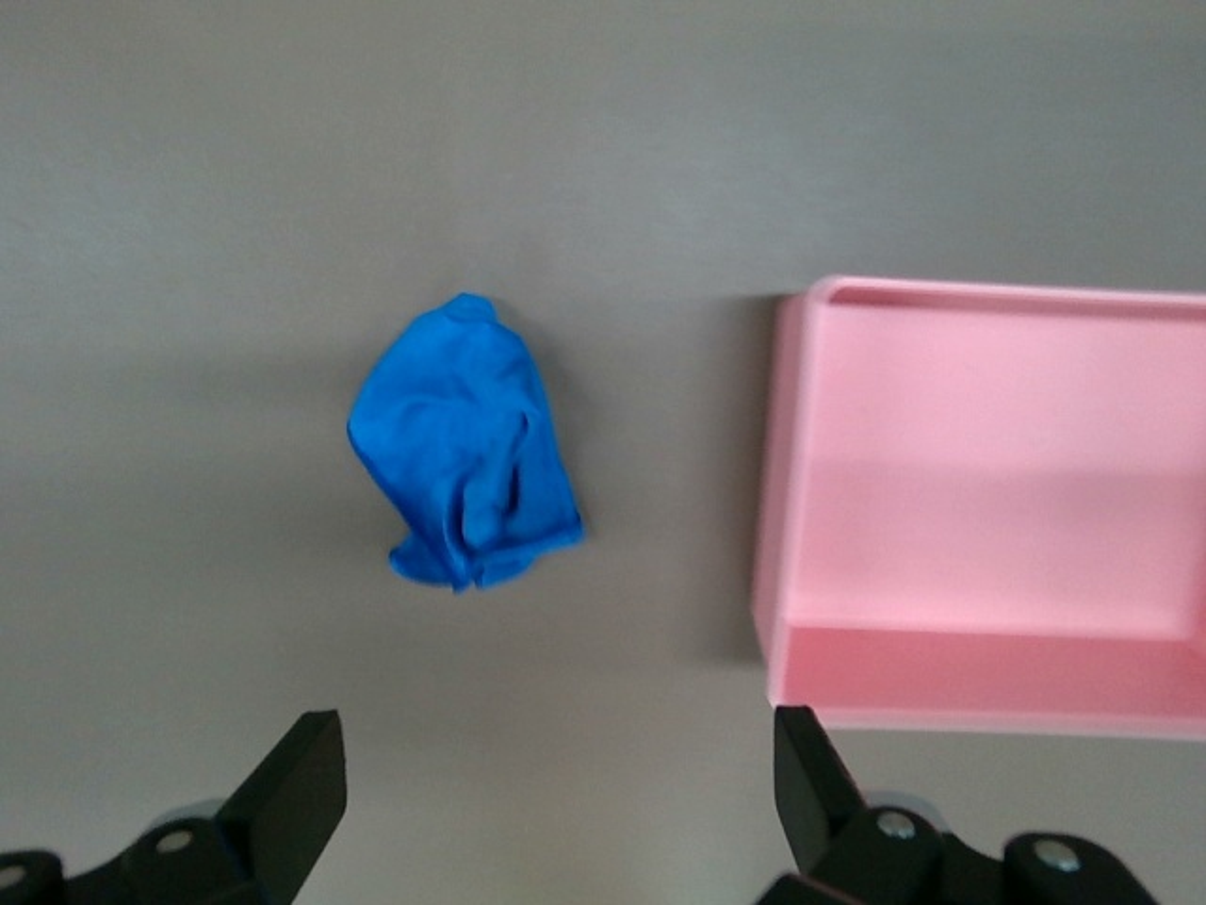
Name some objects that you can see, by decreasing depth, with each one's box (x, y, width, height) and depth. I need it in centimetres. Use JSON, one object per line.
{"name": "pink plastic bin", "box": [754, 277, 452, 460], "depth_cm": 47.7}
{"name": "blue cloth", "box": [347, 294, 237, 298], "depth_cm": 44.5}

